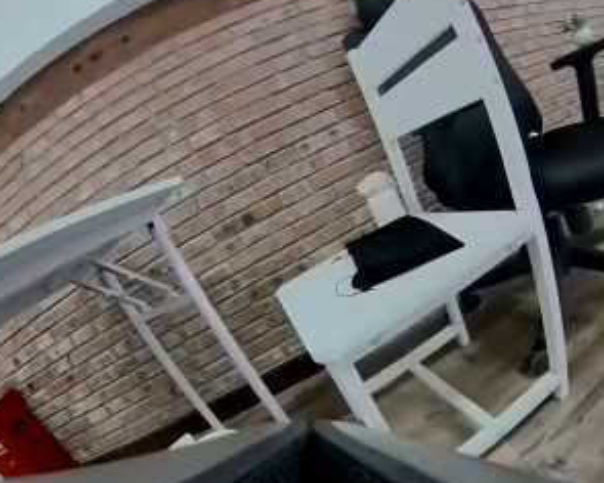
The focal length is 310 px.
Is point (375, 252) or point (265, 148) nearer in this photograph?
point (375, 252)

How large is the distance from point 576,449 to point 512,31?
1530 mm

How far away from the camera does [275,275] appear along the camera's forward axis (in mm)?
1017

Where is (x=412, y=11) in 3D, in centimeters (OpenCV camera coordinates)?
(17.8, -39.1, 44.0)

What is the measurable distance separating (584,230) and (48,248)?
1.127 meters

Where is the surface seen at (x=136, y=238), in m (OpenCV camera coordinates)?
(-0.541, -0.018, 0.944)

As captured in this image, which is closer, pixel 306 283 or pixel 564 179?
pixel 564 179

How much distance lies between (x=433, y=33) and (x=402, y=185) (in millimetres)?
352

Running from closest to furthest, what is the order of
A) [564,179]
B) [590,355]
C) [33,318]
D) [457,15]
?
1. [457,15]
2. [564,179]
3. [590,355]
4. [33,318]

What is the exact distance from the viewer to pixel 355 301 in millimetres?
418

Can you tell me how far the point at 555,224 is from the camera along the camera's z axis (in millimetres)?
698

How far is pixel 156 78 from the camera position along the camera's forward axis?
914 millimetres

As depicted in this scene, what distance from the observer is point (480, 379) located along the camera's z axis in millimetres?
637

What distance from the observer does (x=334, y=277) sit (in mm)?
568

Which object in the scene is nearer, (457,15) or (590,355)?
(457,15)

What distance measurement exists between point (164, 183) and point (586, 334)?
1020mm

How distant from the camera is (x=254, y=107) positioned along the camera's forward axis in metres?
0.964

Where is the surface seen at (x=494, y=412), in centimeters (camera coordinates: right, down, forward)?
(42.0, 36.6, 53.4)

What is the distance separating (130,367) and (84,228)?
29.11 inches

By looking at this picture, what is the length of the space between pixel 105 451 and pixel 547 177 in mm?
1640

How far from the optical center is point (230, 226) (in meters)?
0.985

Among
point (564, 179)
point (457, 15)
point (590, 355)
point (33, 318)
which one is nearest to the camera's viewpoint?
point (457, 15)

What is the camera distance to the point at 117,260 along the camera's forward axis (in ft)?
3.077
